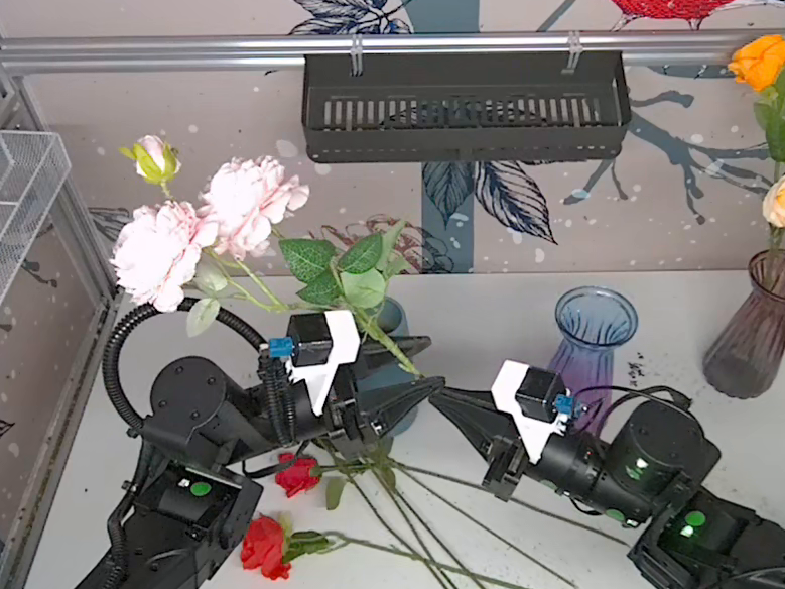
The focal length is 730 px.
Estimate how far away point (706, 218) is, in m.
1.22
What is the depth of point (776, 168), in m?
0.94
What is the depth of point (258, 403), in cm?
61.4
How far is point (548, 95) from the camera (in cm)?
98.1
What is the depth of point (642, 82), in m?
1.03
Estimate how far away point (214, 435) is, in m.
0.55
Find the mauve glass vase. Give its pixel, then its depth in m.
(742, 360), 1.062 m
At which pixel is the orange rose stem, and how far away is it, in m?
(761, 62), 0.905 m
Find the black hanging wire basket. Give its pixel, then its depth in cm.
(399, 113), 109.6 cm
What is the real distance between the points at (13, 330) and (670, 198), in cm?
101.8
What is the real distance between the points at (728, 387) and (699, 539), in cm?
56.2
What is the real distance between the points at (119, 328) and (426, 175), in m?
0.75
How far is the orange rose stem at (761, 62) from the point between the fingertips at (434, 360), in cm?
61.4
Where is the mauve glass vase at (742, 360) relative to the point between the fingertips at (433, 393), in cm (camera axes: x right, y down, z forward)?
45.6, -2.0, 40.8
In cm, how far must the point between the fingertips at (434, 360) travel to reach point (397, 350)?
3.5
